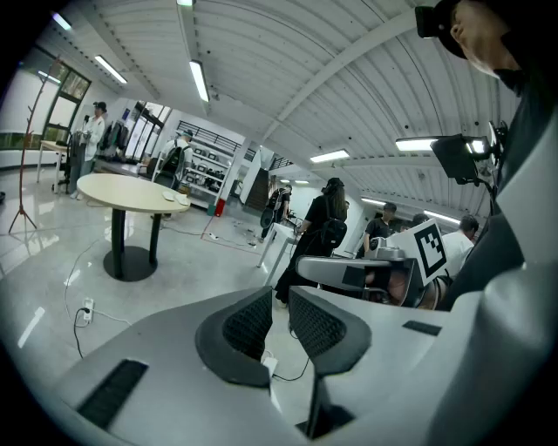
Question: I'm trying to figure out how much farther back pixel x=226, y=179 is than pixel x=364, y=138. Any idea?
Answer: 1.75 m.

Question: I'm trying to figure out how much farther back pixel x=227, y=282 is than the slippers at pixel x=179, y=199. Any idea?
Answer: 0.42 m.

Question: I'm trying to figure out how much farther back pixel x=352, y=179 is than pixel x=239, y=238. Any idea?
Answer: 1.28 m.

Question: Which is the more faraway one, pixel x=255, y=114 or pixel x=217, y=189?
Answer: Pixel x=217, y=189.

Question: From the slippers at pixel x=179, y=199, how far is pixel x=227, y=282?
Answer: 1.06 m.

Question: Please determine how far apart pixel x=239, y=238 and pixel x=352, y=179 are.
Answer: 4.13 m.

